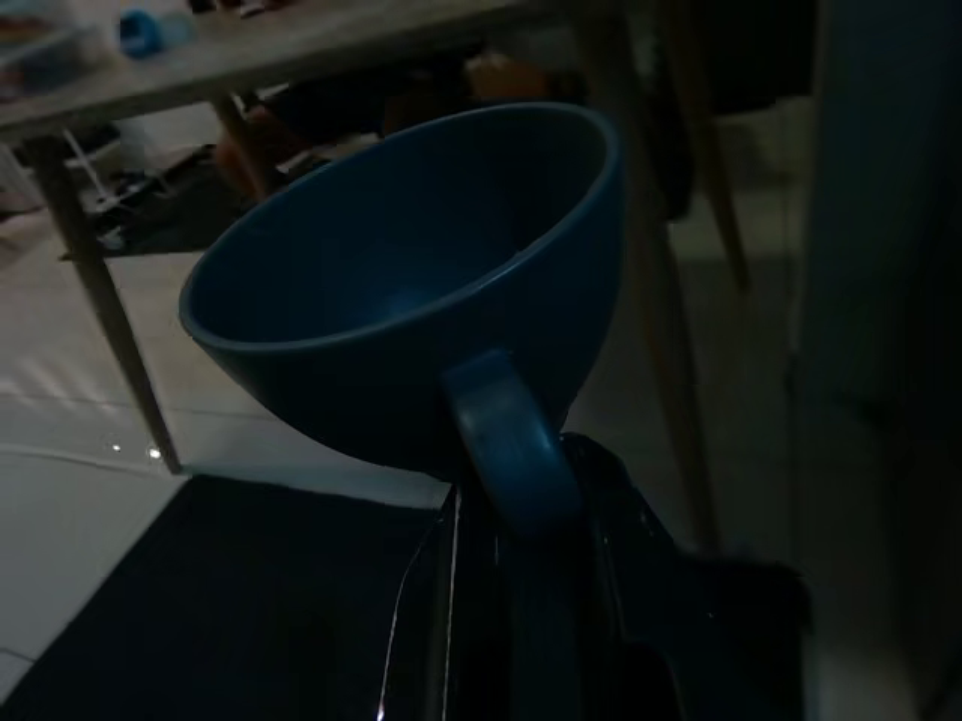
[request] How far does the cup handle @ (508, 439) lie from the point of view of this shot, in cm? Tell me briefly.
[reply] In camera coordinates, the cup handle @ (508, 439) has a depth of 7.8 centimetres.
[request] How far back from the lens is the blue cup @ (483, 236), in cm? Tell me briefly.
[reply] The distance between the lens and the blue cup @ (483, 236) is 17.4 centimetres.
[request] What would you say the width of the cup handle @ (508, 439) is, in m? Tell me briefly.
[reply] In reality, the cup handle @ (508, 439) is 0.011 metres wide.
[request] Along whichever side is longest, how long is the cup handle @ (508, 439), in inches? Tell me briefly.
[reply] The maximum extent of the cup handle @ (508, 439) is roughly 1.1 inches.
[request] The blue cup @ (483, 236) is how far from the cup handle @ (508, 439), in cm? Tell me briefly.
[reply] The real-world distance between the cup handle @ (508, 439) and the blue cup @ (483, 236) is approximately 10.5 centimetres.
